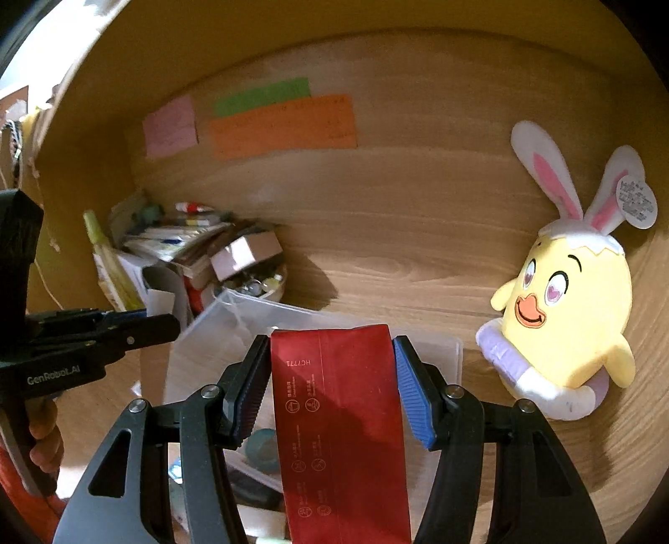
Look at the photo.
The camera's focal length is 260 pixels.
In camera coordinates, point <535, 268> has a depth of 182 mm.
The distance between the camera and point <388, 295> comes out to 352 mm.
Comparing how far point <465, 156> and point <361, 150> are from the camera, the farther is point <361, 150>.
The distance from point <322, 336> to point <535, 268> is 206 mm.
Measured point to point, point <374, 497> and point <293, 393> are 62 mm apart.
